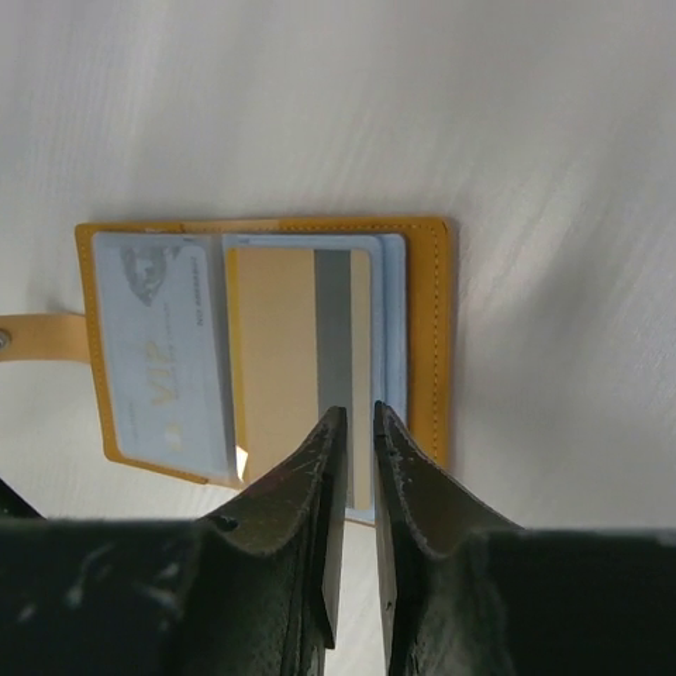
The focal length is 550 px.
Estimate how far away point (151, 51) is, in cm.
19.5
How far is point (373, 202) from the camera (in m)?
0.170
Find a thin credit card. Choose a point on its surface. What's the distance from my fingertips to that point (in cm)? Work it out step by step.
Where the fingertips would meet: at (360, 417), depth ≈ 14.9 cm
Thin credit card: at (159, 282), depth ≈ 20.8 cm
Ahead = object depth − fingertip depth = 20.8 − 14.9 = 5.9 cm
Right of the fingertips ≈ -7.8 cm
Down from the fingertips ≈ -4.3 cm
Straight-line distance = √(ahead² + right² + down²) = √(5.9² + (-7.8)² + (-4.3)²) = 10.7 cm
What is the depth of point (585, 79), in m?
0.138
